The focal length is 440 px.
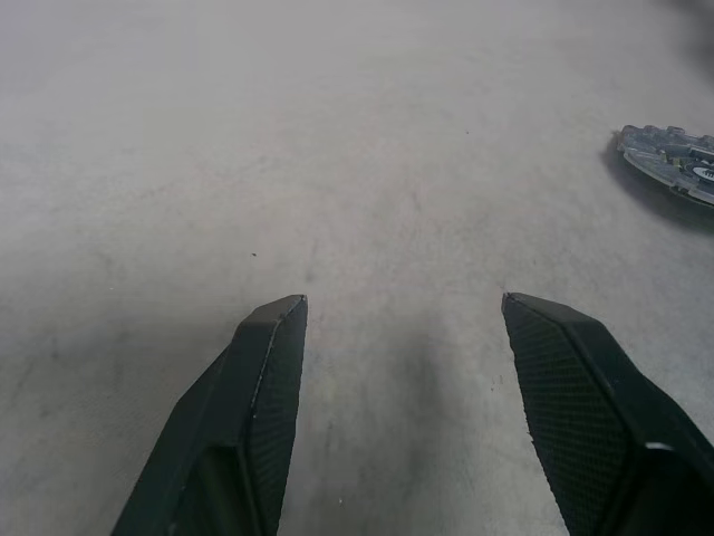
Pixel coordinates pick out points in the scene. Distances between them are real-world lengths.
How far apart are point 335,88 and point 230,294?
128mm

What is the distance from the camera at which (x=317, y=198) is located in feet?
0.529

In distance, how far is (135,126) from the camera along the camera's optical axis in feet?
0.538

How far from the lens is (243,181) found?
159mm

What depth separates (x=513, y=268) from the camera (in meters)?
0.157

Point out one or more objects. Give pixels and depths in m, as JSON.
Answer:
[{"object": "lid", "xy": [669, 161], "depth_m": 0.189}]

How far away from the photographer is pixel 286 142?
0.178 metres

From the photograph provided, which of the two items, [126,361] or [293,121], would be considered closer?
[126,361]

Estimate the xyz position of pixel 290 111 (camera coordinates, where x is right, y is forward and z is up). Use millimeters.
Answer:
(-29, 192, 70)

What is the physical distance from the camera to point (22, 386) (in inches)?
4.13

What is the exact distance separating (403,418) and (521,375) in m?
0.034

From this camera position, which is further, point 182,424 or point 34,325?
point 34,325

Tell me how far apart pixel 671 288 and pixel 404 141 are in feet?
0.400

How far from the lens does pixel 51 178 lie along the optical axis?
14.5cm

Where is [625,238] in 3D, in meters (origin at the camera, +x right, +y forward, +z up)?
(0.113, 0.183, 0.014)

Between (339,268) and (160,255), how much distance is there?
0.182 feet

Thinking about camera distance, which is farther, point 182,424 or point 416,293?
point 416,293

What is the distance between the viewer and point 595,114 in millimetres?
244
